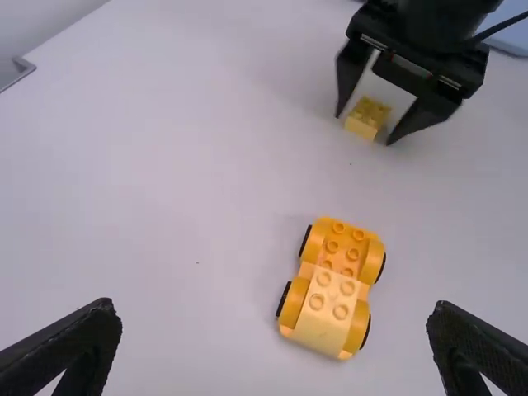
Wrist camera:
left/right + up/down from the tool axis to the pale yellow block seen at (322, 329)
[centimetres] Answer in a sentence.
The offset is 3.1 cm to the right and 8.5 cm down.
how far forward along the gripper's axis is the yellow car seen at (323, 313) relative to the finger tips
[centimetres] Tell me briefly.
About 7.8 cm, forward only.
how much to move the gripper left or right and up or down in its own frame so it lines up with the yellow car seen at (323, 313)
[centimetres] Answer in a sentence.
The alignment correction needed for the yellow car seen at (323, 313) in the gripper's own frame is 3.2 cm to the right and 7.7 cm down.
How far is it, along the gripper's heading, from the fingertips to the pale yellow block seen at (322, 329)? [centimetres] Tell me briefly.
Still 7.2 cm.
